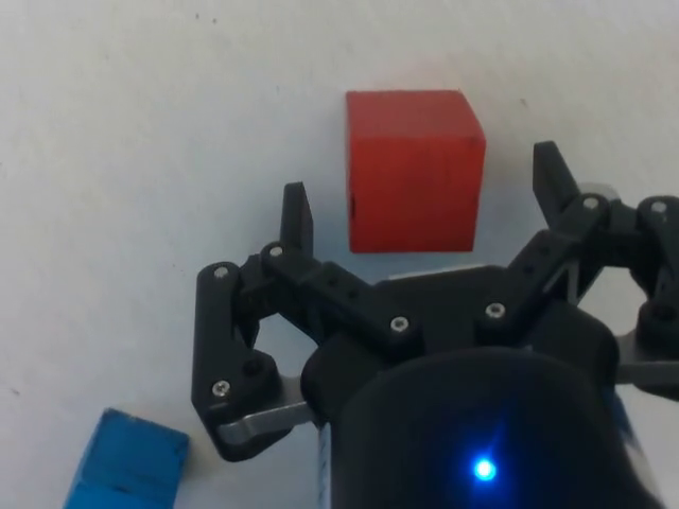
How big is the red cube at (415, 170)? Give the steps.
Physical size ≈ 6.7 cm
Edges: (415, 91), (417, 251)
Size in pixels = sqrt((417 - 415)^2 + (251 - 91)^2) = 160 px
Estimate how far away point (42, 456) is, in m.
0.38
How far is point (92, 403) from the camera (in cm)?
36.3
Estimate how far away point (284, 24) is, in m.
0.26
